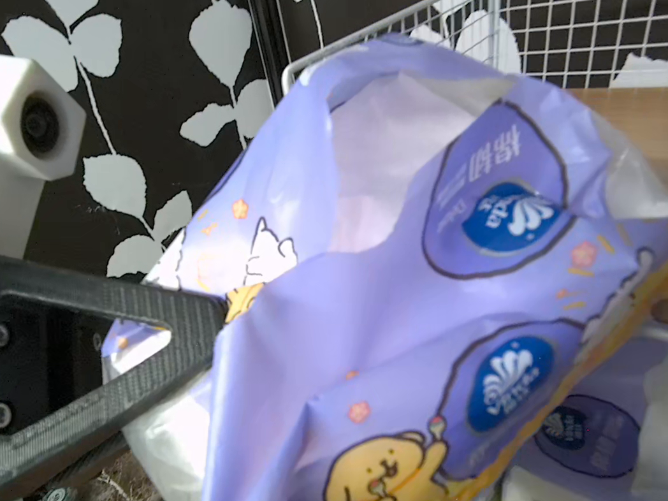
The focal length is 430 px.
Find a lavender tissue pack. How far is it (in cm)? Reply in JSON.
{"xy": [435, 238], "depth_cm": 9.9}
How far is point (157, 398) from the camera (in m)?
0.116
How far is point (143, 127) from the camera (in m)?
0.617
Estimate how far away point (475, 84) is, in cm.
10.7
